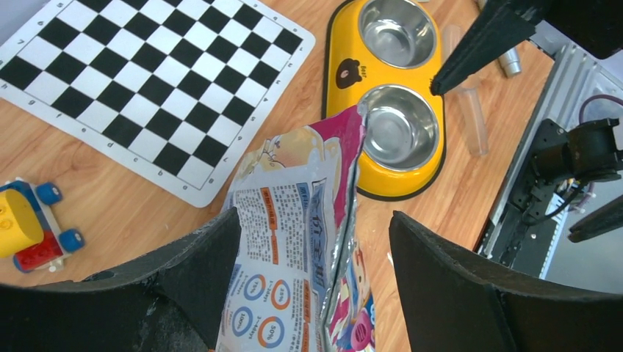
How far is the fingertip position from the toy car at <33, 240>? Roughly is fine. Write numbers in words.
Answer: Thirteen inches.
